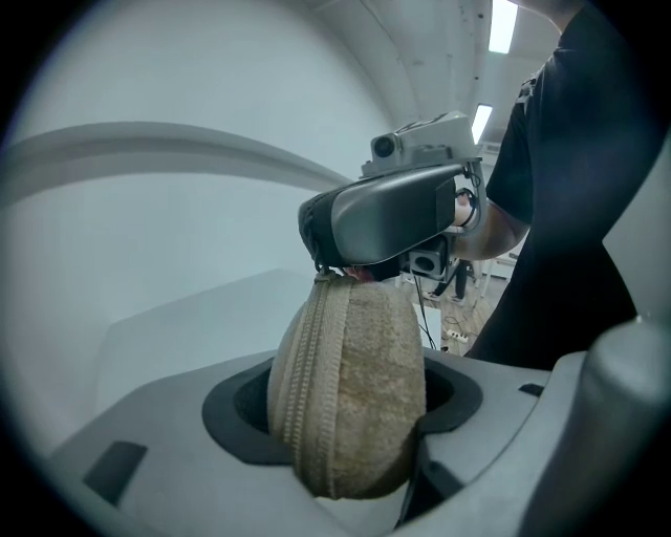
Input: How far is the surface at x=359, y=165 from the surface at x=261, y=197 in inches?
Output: about 44.0 inches
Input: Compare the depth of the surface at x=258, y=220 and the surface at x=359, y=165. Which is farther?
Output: the surface at x=359, y=165
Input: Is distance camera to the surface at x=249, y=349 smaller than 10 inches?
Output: nope
